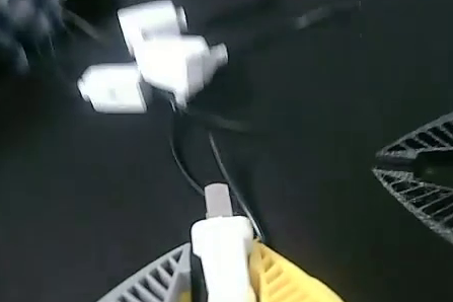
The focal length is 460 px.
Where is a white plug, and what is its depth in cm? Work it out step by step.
Position in the image: (150, 19)
Endpoints: (123, 32), (184, 13)
Span in the image = √((184 - 123)² + (32 - 13)²) = 64 px
Real span ≈ 4.4 cm
Distance from the camera = focal length · real span / span in the image = 460 · 4.4 / 64 = 31.6 cm
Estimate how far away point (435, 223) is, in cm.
14.0
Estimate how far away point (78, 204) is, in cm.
30.4
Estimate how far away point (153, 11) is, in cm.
31.5
